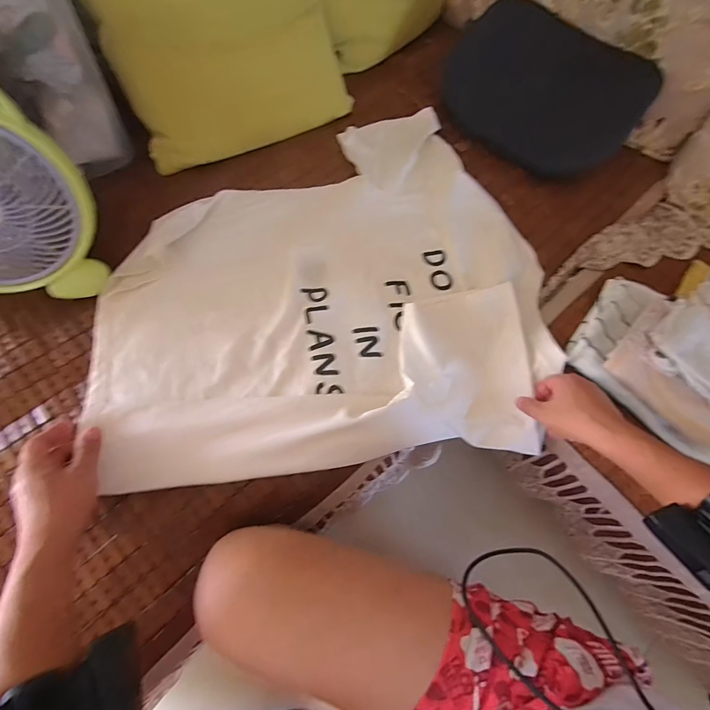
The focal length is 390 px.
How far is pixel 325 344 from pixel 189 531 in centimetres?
28.9

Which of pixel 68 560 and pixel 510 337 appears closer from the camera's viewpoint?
pixel 68 560

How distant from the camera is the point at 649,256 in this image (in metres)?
0.670

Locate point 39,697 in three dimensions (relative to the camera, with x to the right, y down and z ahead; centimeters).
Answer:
(-23.1, 25.2, 28.0)

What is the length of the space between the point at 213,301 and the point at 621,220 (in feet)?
2.451

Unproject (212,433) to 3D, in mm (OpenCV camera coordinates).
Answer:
(-179, 99, 484)

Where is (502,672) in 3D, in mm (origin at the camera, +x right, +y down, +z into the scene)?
(137, 295, 357)

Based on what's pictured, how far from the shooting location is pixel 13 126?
1.359 feet

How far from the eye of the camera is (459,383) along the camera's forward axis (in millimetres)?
578

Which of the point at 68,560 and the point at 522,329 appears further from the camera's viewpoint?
the point at 522,329

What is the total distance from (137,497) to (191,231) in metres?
0.368

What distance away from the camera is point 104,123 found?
61.9 cm

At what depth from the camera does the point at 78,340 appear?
0.534 metres

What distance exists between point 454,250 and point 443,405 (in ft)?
0.823

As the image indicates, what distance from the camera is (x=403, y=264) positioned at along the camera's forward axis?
2.004 ft

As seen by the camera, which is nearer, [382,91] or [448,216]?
[448,216]

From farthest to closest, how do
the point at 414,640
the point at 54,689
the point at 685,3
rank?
the point at 685,3, the point at 414,640, the point at 54,689

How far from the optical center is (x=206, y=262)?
56.0 centimetres

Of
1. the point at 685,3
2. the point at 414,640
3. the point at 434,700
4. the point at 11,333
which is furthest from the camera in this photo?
the point at 685,3

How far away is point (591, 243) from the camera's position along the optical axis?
0.688 metres

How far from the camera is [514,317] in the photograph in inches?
23.12

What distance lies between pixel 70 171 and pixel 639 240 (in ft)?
2.885

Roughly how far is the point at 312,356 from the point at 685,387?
1.642ft
